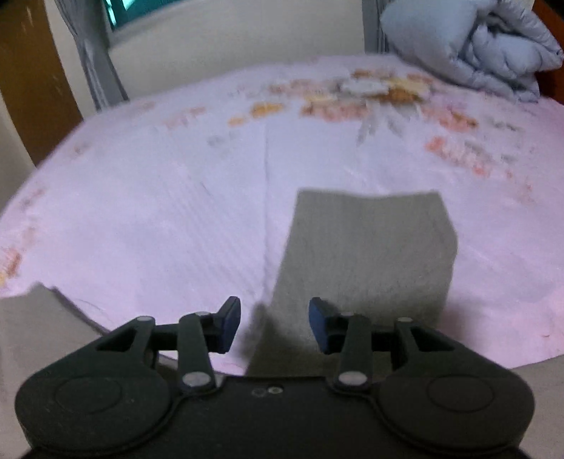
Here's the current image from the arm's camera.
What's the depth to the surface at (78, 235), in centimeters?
About 29.5 centimeters from the camera.
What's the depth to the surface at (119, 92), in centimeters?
About 127.0 centimeters from the camera.
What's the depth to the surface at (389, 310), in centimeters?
About 16.2 centimeters from the camera.
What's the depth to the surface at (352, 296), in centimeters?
About 17.5 centimeters from the camera.
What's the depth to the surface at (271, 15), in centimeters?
About 114.4 centimeters from the camera.
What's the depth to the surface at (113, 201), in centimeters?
About 33.7 centimeters from the camera.
